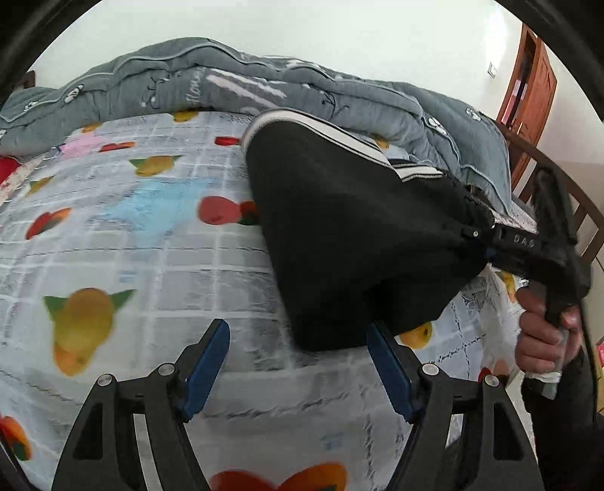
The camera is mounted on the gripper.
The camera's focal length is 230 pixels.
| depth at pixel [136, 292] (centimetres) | 13 |
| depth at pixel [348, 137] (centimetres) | 28 |
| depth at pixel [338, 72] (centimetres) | 44 |
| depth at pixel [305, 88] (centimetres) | 41 |
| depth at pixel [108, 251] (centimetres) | 15 |
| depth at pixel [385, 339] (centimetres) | 10 |
